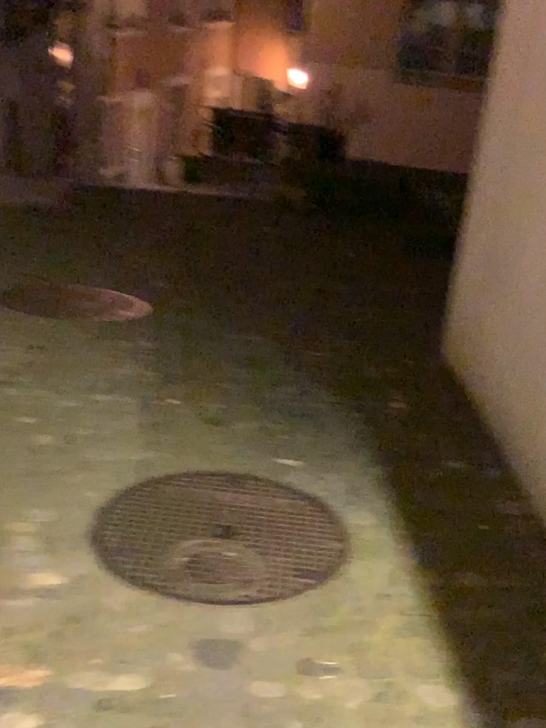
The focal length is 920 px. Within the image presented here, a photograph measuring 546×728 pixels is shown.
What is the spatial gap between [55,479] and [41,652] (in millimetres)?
813

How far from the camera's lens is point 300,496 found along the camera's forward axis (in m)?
2.74

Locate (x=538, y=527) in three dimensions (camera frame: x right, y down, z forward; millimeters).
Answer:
(739, 452, 2511)

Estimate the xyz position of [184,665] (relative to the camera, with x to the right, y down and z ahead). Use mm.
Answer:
(-192, 649, 1943)

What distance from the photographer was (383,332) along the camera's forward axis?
4.59 metres

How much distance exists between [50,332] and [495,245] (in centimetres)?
194

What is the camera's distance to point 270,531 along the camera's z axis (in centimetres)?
253

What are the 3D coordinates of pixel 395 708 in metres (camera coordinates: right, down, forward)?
(0.25, 0.71, 1.85)

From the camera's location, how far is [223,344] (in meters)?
4.09

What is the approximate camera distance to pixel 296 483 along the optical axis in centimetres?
283

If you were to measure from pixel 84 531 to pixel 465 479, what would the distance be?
1.24 metres

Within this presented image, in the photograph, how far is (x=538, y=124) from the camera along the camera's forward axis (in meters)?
2.77

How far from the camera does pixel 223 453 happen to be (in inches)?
117

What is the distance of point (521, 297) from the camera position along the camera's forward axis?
277 centimetres

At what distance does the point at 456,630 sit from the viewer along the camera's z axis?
7.02ft
